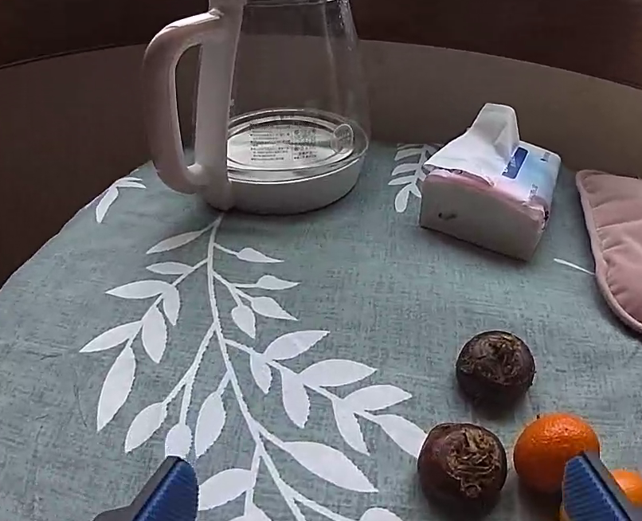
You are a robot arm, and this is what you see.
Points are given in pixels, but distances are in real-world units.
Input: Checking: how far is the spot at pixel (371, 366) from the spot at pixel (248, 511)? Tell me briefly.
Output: 10.4 centimeters
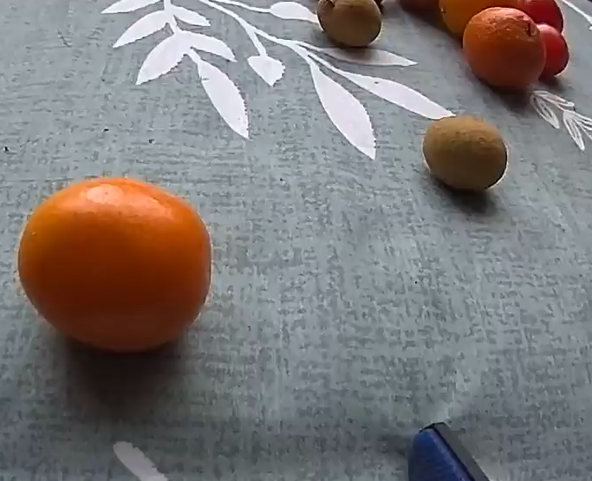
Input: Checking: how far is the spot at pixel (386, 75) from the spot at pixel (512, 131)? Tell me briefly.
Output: 5.7 centimeters
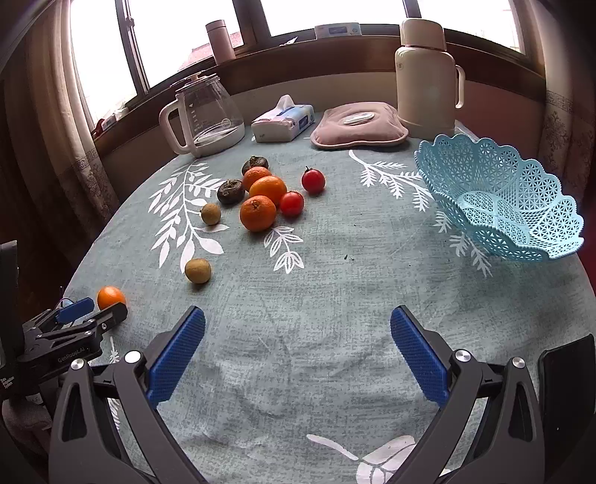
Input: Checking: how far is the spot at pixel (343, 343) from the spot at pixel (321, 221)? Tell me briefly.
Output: 13.2 centimeters
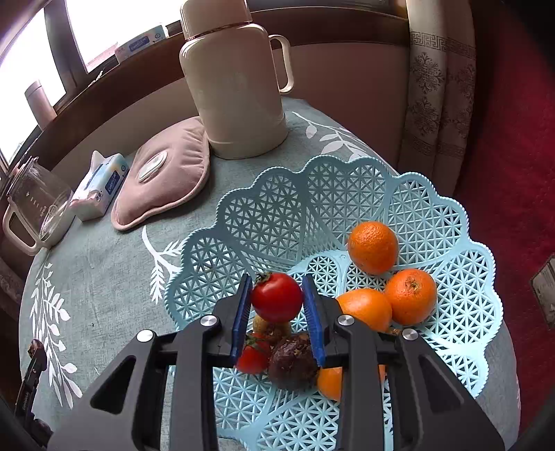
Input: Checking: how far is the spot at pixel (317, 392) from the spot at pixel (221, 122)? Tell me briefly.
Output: 30.3 centimeters
